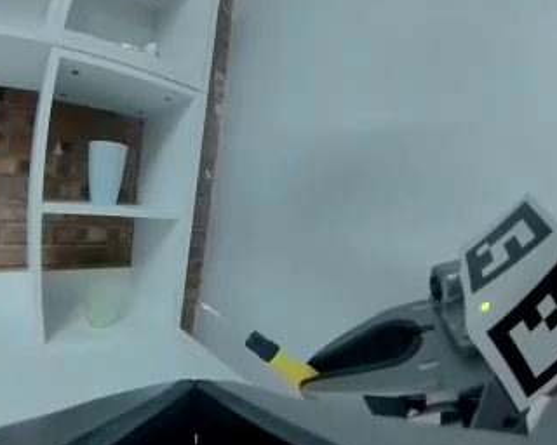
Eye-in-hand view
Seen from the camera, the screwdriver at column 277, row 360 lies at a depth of 19.2 cm.
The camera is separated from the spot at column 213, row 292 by 95.1 cm.
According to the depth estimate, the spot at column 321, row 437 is 6.2 cm from the camera.
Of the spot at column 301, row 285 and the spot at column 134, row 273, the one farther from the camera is the spot at column 301, row 285.
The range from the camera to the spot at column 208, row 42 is 50.0 cm.
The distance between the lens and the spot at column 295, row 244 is 77.0 cm.
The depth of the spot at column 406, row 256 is 60.5 cm.
